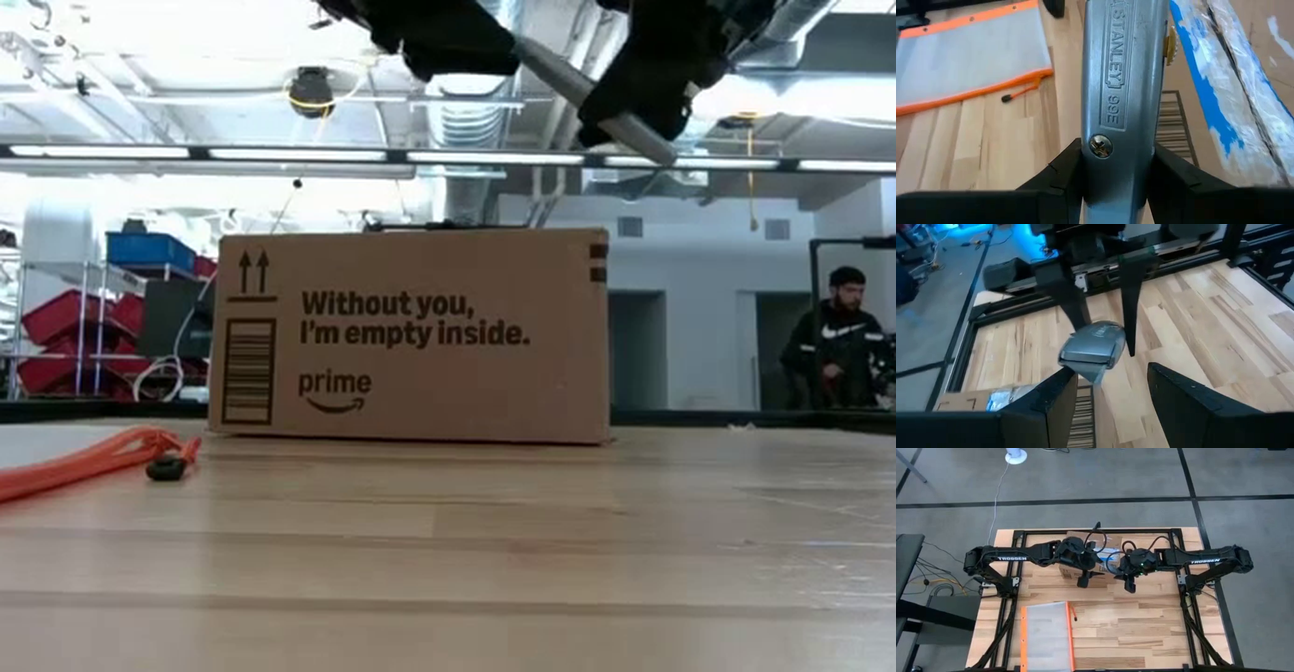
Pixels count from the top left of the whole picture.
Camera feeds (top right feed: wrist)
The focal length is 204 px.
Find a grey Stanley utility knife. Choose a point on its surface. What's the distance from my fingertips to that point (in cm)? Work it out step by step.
Where the fingertips would meet: pixel (1112, 146), depth ≈ 10.9 cm
Grey Stanley utility knife: pixel (1123, 81), depth ≈ 7.1 cm
Ahead = object depth - fingertip depth = 7.1 - 10.9 = -3.8 cm
Right of the fingertips ≈ 0.0 cm
Down from the fingertips ≈ -2.9 cm
Straight-line distance = √(ahead² + right² + down²) = √((-3.8)² + 0.0² + (-2.9)²) = 4.8 cm
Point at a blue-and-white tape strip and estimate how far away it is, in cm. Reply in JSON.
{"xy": [1232, 81], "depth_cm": 19.0}
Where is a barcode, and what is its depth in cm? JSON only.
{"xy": [1174, 127], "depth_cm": 17.5}
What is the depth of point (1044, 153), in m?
0.326
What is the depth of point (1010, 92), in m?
0.384
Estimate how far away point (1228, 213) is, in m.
0.044
